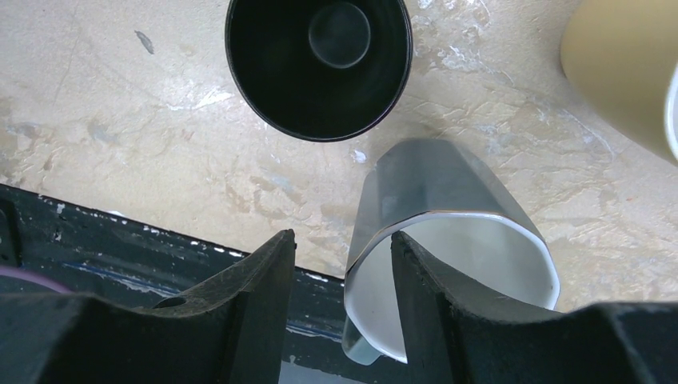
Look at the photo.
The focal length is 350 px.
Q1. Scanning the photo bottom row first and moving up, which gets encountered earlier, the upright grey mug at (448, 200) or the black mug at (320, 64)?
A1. the upright grey mug

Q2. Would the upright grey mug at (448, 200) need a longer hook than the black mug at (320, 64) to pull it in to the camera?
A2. no

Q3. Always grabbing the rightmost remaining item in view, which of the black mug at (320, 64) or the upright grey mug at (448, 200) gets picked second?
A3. the black mug

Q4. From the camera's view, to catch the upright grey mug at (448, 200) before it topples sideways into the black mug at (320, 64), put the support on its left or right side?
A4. left

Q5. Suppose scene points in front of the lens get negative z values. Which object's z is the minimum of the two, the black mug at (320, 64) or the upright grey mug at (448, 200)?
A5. the black mug

